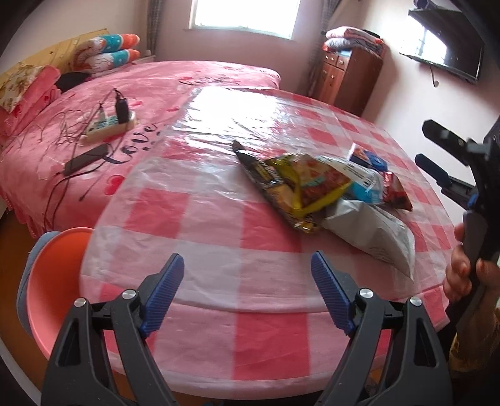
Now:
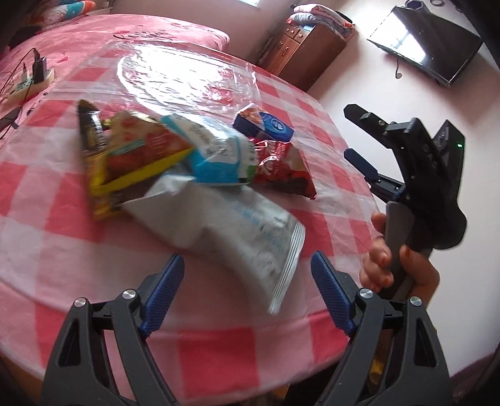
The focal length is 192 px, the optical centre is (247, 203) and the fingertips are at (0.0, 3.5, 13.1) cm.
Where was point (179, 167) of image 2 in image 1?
[344, 194]
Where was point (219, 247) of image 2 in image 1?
[384, 243]
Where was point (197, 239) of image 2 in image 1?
[371, 239]
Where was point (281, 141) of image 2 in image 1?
[385, 172]
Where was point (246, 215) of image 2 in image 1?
[390, 221]
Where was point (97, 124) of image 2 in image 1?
[260, 162]
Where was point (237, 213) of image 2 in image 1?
[387, 220]
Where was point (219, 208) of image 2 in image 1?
[381, 217]
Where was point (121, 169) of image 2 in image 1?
[313, 197]
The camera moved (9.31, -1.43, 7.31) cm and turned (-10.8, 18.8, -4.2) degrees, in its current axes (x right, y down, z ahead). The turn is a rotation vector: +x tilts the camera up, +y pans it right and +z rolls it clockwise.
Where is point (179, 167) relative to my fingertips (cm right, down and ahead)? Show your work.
Same point in image 1: (344, 194)
Lens distortion: too large to triangulate
Depth by eye ≈ 13.2 cm
Right of the camera ≈ -4.9 cm
Down from the camera ≈ -2.7 cm
From the fingertips = (right, down, depth) - fingertips = (-4.9, -2.7, 13.2) - (0.0, 3.5, 13.1) = (-4.9, -6.2, 0.1) cm
Would the fingertips close on that exact spot? no
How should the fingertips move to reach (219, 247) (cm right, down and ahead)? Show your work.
Same point in image 1: (384, 243)
Lens distortion: too large to triangulate
Depth by eye ≈ 11.5 cm
Right of the camera = (x - centre x) · depth / focal length = (219 - 247) · 11.5 / 192 = -1.7 cm
Down from the camera = (y - centre y) · depth / focal length = (247 - 203) · 11.5 / 192 = 2.6 cm
From the fingertips = (right, down, depth) - fingertips = (-1.7, 2.6, 11.5) - (0.0, 3.5, 13.1) = (-1.7, -0.9, -1.6) cm
Would the fingertips close on that exact spot? maybe
